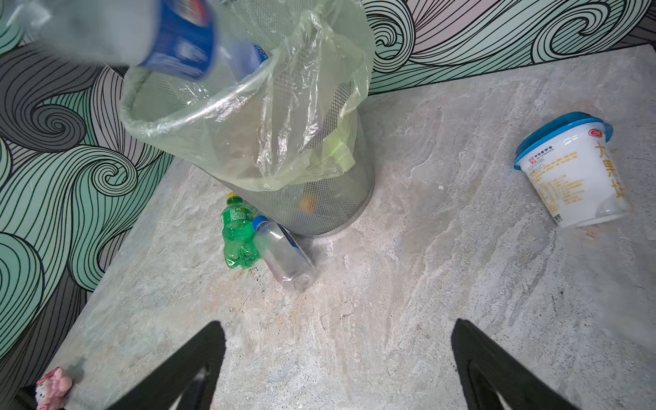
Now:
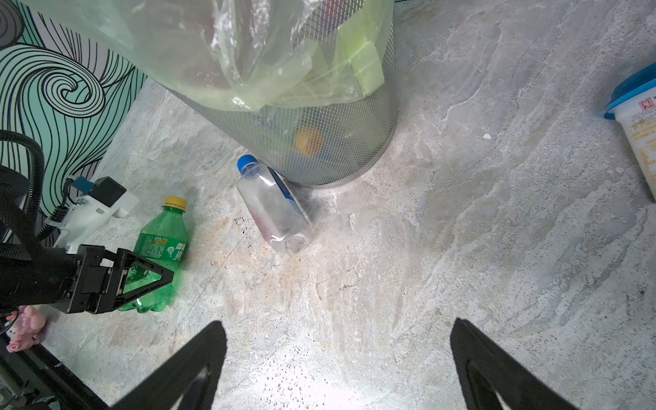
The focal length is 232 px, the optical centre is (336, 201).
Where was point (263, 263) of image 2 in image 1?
[275, 305]
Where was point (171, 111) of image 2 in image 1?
[194, 185]
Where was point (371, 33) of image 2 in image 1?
[343, 138]
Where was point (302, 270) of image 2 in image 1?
[308, 306]
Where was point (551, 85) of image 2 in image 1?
[480, 148]
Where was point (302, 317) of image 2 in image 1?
[310, 347]
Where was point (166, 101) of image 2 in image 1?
[190, 177]
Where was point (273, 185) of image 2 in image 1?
[281, 237]
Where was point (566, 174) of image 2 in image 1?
[498, 211]
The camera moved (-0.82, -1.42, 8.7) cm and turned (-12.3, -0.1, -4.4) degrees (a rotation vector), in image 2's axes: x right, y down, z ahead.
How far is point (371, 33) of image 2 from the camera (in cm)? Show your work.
Match in image 1: (343, 138)
Lens distortion: small, but non-square pixels can throw off triangulation
Depth ≈ 15.9 cm
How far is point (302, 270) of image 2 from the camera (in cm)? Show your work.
Match in image 1: (308, 306)
Lens distortion: small, but non-square pixels can throw off triangulation
Depth ≈ 30.6 cm
